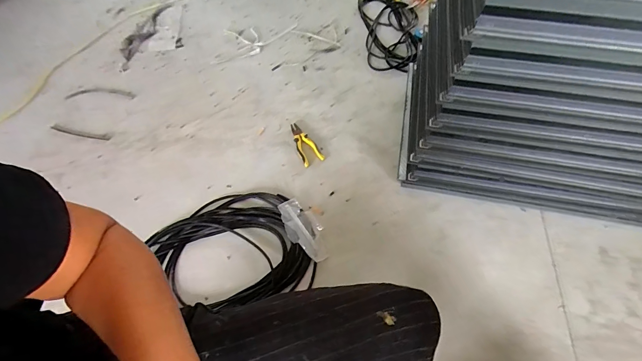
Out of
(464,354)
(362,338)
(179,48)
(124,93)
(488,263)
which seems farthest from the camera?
(179,48)

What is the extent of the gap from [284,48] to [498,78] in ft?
3.13

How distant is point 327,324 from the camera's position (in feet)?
1.22

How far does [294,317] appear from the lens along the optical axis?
38.2 cm

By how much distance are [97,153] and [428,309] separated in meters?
1.14

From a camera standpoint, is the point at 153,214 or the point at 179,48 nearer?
the point at 153,214

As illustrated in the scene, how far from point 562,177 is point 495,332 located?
17.38 inches

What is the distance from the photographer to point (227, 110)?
4.005 ft

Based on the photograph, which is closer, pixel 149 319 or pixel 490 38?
pixel 149 319

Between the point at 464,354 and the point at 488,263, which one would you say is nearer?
the point at 464,354

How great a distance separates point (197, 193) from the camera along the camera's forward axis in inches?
41.12

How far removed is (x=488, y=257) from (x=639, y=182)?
402mm

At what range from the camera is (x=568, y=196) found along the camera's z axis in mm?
935

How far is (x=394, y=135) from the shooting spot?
1136 mm

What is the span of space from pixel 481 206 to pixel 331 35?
952 millimetres

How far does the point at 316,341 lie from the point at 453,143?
25.59 inches

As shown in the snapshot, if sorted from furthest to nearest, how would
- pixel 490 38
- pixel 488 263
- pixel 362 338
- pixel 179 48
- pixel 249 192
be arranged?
pixel 179 48
pixel 249 192
pixel 488 263
pixel 490 38
pixel 362 338

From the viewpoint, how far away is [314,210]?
103.4 centimetres

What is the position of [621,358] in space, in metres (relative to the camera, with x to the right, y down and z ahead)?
(0.718, 0.425, 0.793)

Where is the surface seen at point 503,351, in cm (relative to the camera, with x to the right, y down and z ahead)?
(44.5, 41.9, 81.1)

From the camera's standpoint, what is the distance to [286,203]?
3.304 ft

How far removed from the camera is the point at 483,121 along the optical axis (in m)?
0.77

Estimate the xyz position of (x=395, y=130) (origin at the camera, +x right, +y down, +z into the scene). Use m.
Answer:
(0.256, -0.170, 1.133)
